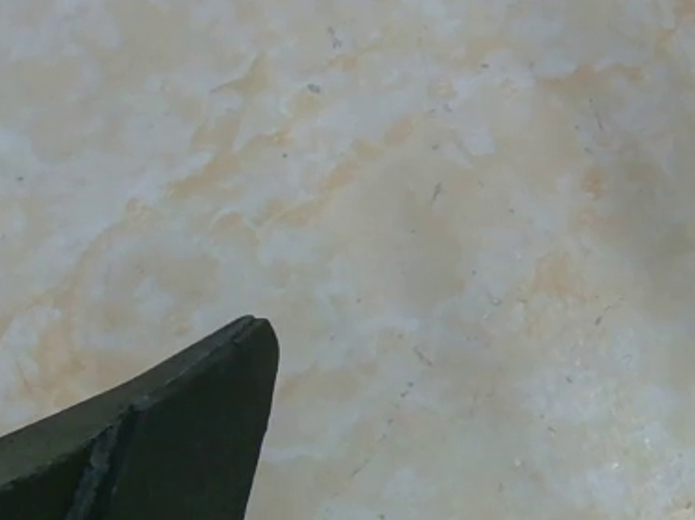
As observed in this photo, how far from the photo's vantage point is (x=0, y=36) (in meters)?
0.347

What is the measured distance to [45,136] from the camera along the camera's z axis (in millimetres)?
339

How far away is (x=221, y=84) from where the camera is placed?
348 mm

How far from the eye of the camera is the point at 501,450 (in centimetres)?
32.2

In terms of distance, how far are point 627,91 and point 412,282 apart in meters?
0.139

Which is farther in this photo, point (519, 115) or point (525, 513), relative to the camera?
point (519, 115)

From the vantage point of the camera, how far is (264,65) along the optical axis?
0.352m

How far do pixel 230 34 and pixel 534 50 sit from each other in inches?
5.32

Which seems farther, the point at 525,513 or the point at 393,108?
the point at 393,108

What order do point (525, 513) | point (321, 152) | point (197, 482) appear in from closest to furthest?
point (197, 482), point (525, 513), point (321, 152)

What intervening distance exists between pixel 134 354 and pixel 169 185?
0.067 m

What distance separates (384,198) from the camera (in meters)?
0.342

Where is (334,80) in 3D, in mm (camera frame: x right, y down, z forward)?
(-5, -78, 352)

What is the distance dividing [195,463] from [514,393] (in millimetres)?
229

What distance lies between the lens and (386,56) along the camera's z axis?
356mm

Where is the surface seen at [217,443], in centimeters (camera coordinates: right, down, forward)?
(-1.9, 2.7, 12.6)

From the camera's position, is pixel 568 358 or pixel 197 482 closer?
pixel 197 482

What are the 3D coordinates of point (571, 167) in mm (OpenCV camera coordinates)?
(101, -42, 350)

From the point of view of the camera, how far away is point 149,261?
0.331 m

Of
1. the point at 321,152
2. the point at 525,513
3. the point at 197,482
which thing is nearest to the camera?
the point at 197,482

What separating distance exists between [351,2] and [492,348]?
16.6 centimetres

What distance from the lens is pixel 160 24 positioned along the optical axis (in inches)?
13.89

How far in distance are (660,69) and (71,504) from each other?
1.142ft
